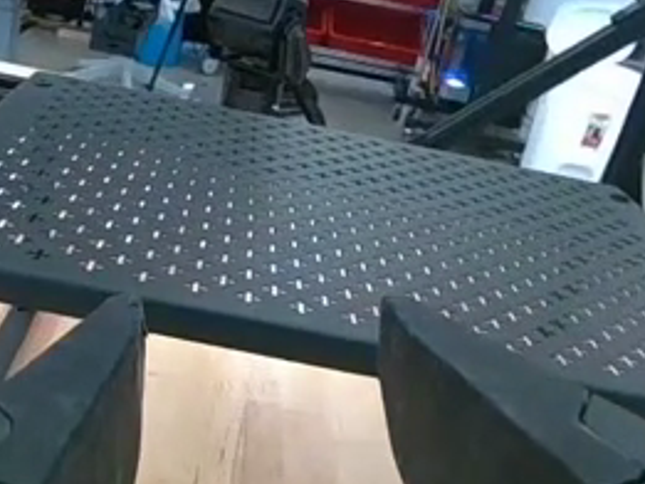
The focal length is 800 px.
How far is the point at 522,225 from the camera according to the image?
36.1 centimetres

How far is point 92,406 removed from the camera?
72 millimetres

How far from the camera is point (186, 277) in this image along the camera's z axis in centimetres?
24.3

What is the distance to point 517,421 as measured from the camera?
75mm

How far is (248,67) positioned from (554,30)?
3.473m

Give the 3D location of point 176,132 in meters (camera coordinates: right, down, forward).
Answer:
(-0.069, -0.052, 0.369)

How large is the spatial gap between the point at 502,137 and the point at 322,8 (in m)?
1.302

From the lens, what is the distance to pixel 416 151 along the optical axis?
427 mm

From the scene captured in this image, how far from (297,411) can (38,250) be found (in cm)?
22.8

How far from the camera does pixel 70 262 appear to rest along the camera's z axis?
0.758ft

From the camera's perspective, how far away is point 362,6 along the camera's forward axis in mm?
4577

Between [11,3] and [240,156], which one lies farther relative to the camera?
[11,3]

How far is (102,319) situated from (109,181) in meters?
0.212

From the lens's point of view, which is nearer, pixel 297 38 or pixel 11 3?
pixel 297 38

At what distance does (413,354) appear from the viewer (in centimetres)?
9.5

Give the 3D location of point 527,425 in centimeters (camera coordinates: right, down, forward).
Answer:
(1.7, 1.6, 7.4)

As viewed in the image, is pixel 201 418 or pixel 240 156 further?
pixel 201 418

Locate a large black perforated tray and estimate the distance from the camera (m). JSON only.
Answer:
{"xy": [337, 218], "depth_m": 0.321}
